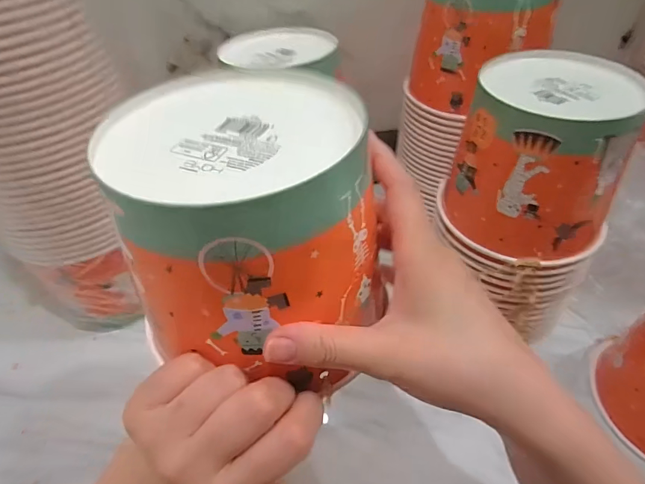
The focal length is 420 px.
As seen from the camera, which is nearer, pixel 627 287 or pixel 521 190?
pixel 521 190

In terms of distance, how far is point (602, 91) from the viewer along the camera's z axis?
0.344m

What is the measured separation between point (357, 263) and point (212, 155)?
8.8cm

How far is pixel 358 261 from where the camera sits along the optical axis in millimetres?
211

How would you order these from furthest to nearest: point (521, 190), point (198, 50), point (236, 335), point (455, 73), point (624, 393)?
point (198, 50) > point (455, 73) > point (624, 393) > point (521, 190) > point (236, 335)

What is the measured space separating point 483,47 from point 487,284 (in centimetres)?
24.0

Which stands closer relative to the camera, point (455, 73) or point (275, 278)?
point (275, 278)

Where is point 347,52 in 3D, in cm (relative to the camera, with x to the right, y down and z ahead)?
(3.3, -25.0, 55.4)

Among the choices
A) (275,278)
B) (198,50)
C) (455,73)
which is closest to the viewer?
(275,278)

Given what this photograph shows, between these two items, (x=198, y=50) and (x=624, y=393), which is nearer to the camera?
(x=624, y=393)

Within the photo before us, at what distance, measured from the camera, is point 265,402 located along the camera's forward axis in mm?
189

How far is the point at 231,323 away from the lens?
199 millimetres

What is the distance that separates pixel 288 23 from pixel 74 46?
26.1 cm

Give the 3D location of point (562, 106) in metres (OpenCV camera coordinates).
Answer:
(0.194, -0.110, 0.339)

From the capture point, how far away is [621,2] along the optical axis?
60.0 centimetres

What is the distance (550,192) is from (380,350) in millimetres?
233

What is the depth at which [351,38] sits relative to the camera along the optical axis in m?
0.544

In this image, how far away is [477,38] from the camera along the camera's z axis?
0.426m

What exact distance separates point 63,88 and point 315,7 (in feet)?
1.007

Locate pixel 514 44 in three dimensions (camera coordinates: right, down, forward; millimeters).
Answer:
(193, -198, 421)

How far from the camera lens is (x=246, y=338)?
8.06 inches

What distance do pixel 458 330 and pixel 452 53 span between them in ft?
1.135

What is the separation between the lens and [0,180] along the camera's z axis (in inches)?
13.89
